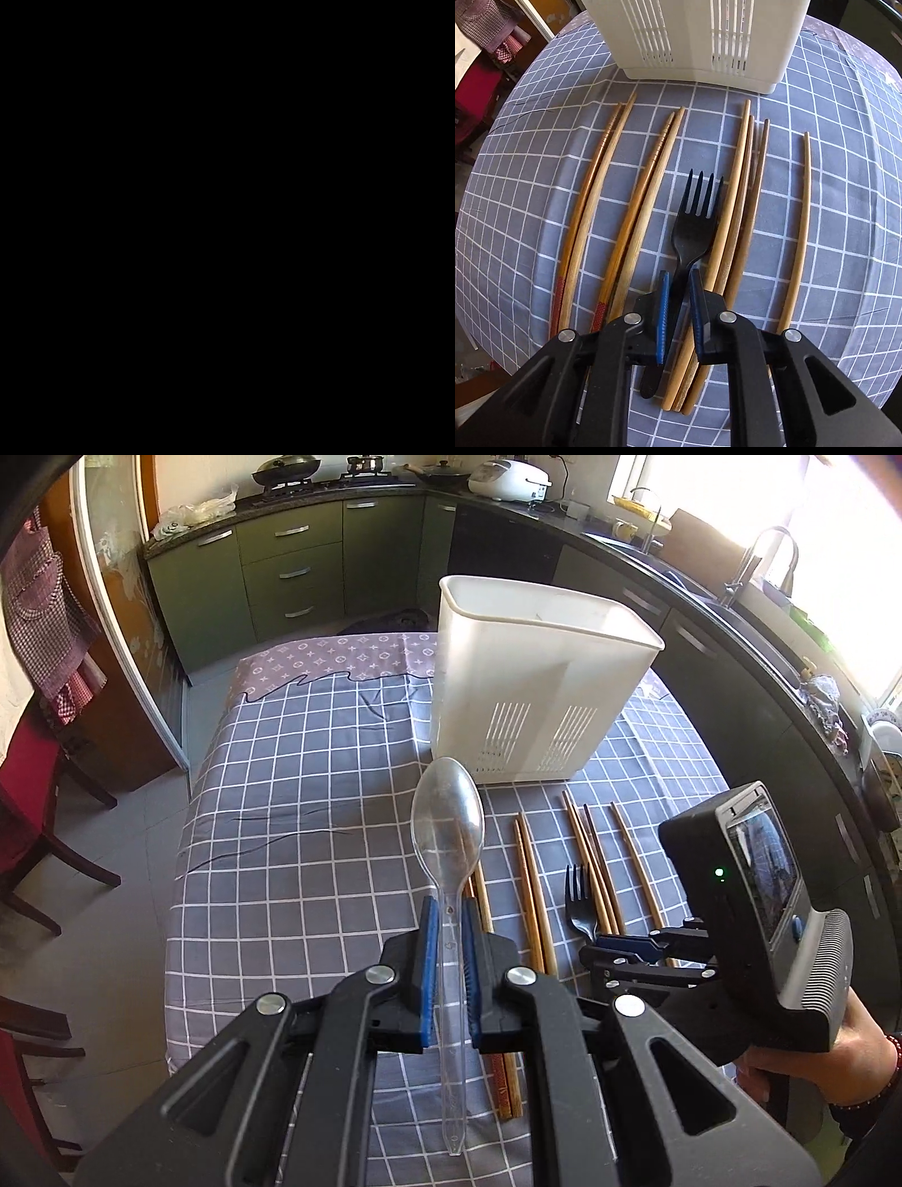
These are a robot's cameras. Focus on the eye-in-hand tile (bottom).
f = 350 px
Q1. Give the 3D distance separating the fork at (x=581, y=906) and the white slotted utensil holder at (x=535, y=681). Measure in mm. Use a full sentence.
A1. A straight line from the fork at (x=581, y=906) to the white slotted utensil holder at (x=535, y=681) would be 167 mm long.

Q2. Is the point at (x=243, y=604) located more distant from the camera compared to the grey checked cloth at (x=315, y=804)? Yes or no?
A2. yes

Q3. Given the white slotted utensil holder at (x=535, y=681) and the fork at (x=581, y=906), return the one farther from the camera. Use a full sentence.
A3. As for the white slotted utensil holder at (x=535, y=681) and the fork at (x=581, y=906), the farther away is the fork.

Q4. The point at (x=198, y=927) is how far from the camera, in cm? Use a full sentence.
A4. In camera coordinates, the point at (x=198, y=927) has a depth of 20 cm.

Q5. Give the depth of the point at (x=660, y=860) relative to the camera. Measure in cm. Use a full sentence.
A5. The distance from the camera to the point at (x=660, y=860) is 28 cm.

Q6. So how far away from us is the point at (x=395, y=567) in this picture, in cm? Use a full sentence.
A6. The range from the camera to the point at (x=395, y=567) is 141 cm.

